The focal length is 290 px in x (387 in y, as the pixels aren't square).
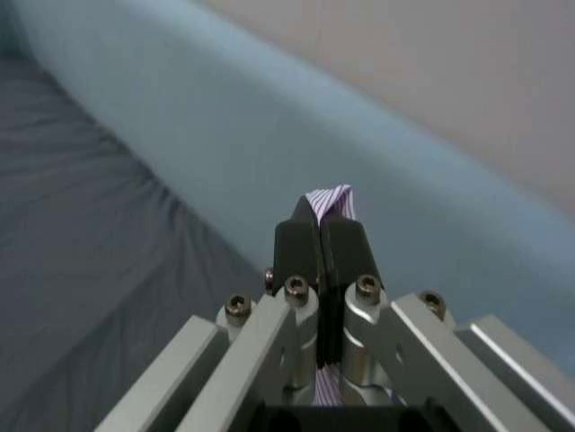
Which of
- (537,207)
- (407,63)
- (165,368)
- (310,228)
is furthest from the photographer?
(407,63)

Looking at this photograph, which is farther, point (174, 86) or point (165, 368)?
point (174, 86)

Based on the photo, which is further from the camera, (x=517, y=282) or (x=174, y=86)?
(x=174, y=86)

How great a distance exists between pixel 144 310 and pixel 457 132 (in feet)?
2.097

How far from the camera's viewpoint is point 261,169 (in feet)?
2.129

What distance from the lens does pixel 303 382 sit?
0.311 feet

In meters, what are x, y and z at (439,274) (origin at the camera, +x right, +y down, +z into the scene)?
(0.266, 0.072, 0.499)

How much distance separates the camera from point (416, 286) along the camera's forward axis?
531mm

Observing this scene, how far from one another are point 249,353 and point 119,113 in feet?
3.310

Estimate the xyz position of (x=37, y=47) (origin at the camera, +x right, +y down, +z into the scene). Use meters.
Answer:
(-0.891, -0.461, 1.040)

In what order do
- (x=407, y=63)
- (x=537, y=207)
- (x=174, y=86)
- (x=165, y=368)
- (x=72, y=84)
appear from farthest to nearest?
(x=72, y=84)
(x=174, y=86)
(x=407, y=63)
(x=537, y=207)
(x=165, y=368)

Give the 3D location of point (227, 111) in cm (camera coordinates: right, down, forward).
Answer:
(-12.8, -18.0, 65.2)

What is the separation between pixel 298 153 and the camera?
58.1 centimetres

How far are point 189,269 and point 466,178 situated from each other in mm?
535

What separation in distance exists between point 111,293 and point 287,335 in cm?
59.6

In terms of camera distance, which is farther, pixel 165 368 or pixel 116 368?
pixel 116 368

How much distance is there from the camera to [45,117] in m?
0.833

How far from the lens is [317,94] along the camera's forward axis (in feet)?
1.727

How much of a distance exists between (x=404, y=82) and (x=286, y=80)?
227mm

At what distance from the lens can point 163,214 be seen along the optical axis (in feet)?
2.334

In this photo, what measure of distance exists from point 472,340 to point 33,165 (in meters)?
0.928

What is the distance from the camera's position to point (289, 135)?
1.906 ft

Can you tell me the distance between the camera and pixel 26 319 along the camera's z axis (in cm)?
50.5
